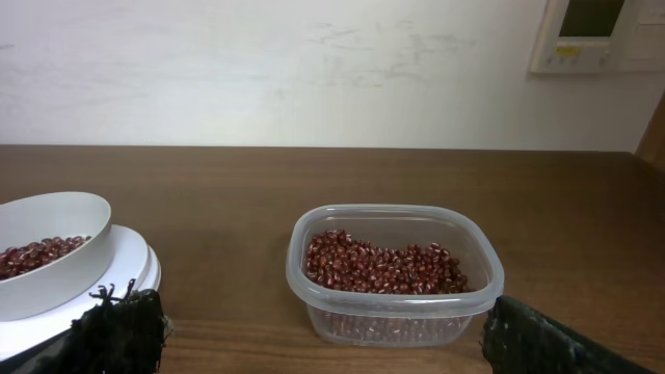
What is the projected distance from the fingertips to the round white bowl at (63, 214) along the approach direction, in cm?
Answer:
20.0
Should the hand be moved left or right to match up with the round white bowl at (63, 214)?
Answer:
left
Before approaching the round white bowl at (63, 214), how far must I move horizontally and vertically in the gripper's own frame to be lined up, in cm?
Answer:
25.0 to the left and 8.2 down
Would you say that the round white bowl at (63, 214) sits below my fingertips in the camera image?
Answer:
no
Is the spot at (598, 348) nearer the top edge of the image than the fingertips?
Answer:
no
